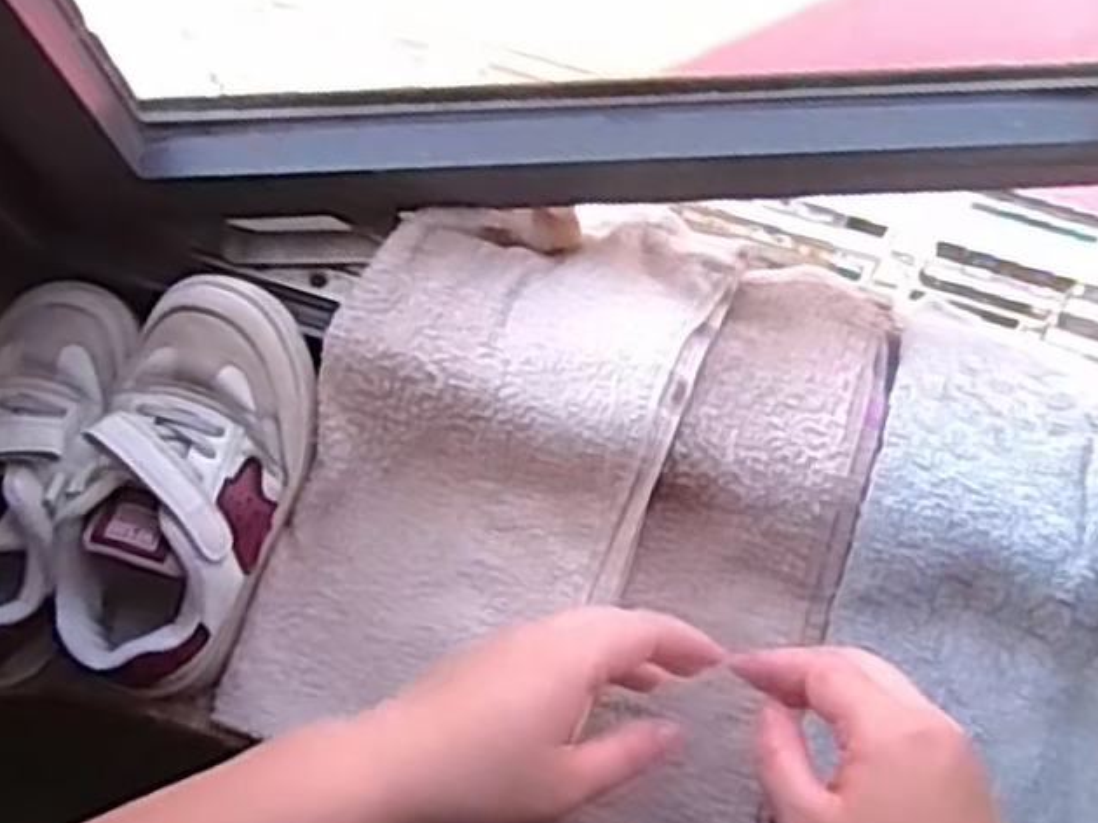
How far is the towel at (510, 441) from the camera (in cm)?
58.4
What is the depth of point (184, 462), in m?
0.519
